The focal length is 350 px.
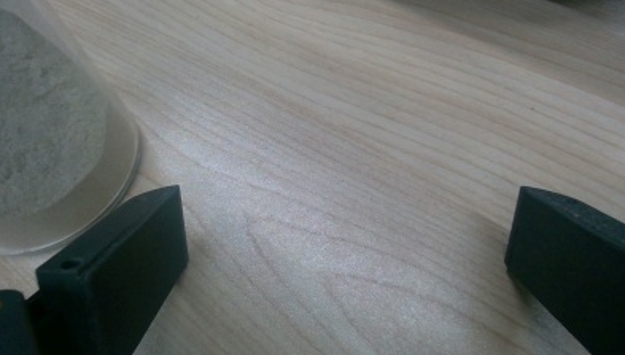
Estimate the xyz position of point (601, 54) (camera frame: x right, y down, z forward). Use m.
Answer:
(0.102, -0.043, 0.120)

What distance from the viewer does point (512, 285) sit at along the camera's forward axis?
8.4cm

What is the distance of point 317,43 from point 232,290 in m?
0.088

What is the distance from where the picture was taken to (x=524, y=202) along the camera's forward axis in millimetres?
74

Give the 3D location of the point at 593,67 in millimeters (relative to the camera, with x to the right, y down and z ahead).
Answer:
(97, -38, 118)

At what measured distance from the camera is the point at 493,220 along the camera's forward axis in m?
0.092

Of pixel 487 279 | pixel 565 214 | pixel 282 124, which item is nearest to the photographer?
pixel 565 214

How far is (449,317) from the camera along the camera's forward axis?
0.081 metres

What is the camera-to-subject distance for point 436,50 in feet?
0.401

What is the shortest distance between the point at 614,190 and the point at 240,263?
10.5 centimetres

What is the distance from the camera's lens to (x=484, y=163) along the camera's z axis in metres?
0.100

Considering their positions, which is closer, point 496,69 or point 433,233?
point 433,233

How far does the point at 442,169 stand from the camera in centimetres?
10.0

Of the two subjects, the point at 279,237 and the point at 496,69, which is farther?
the point at 496,69

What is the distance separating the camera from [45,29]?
0.070 meters

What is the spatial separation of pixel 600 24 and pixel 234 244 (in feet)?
0.501

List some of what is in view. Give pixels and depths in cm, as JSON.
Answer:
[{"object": "shaker", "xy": [34, 129], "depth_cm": 7.0}]
